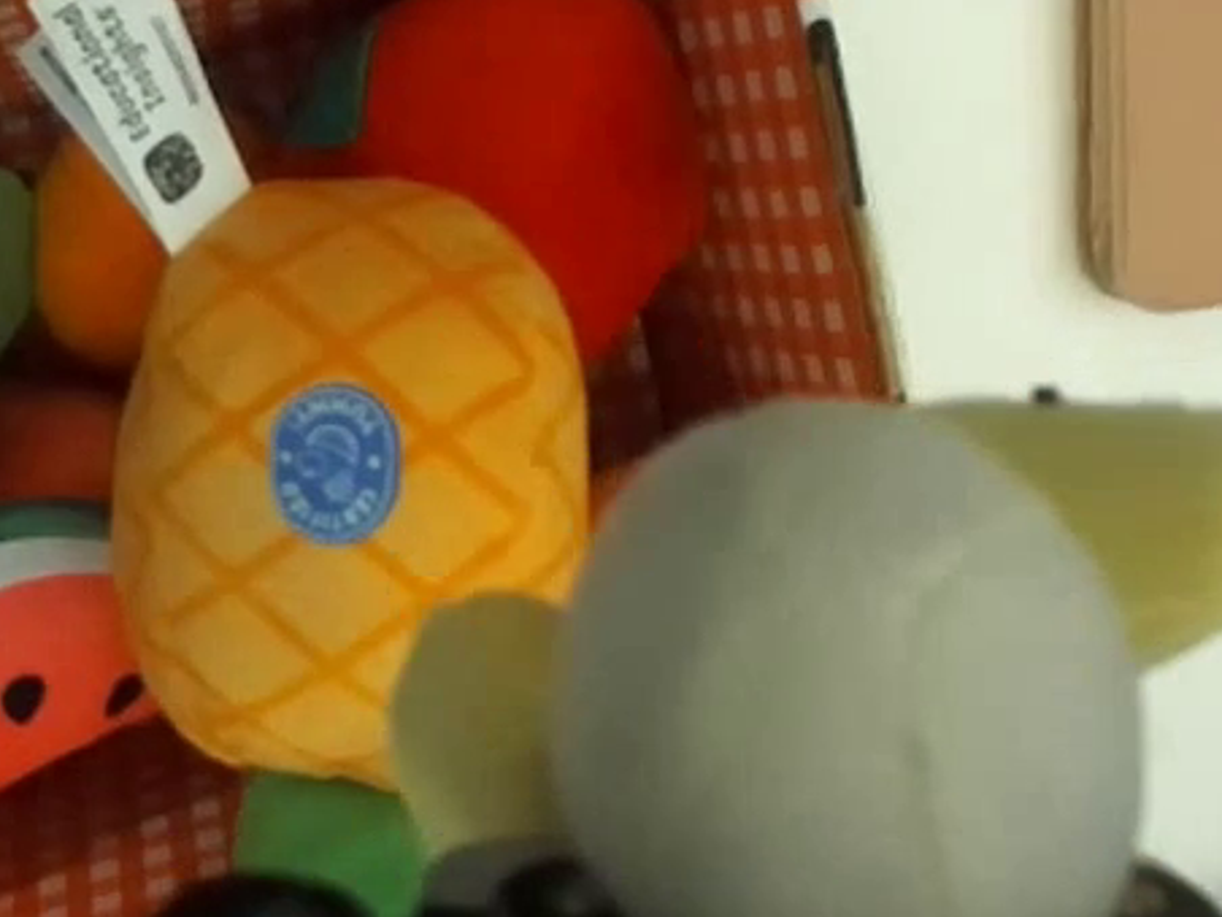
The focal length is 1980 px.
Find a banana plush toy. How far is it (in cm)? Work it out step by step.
Pixel: (820, 707)
Opposite edges: (588, 560), (1131, 863)
Span in the image = √((1131 − 588)² + (863 − 560)²) = 622 px
Physical span ≈ 4.1 cm
Distance from the camera = focal length × physical span / span in the image = 1980 × 4.1 / 622 = 13.1 cm
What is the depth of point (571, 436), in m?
0.306
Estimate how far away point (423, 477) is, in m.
0.293
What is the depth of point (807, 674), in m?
0.126
